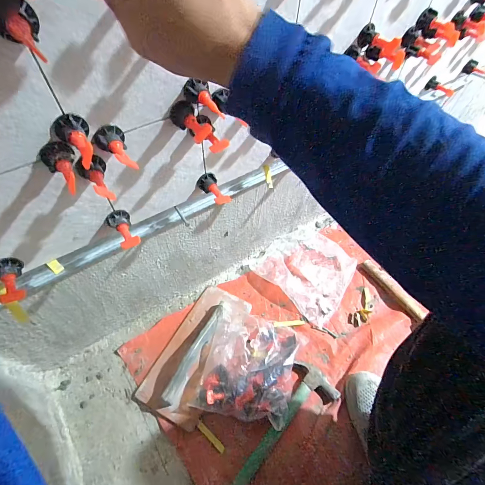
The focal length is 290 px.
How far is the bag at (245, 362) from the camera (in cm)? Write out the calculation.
Edges: (268, 322), (237, 419)
True size ~ 23.4 cm
Size in the image = sqrt((268 - 237)**2 + (419 - 322)**2) = 102 px
Depth = focal length * true size / size in the image = 290 * 23.4 / 102 = 66.5 cm
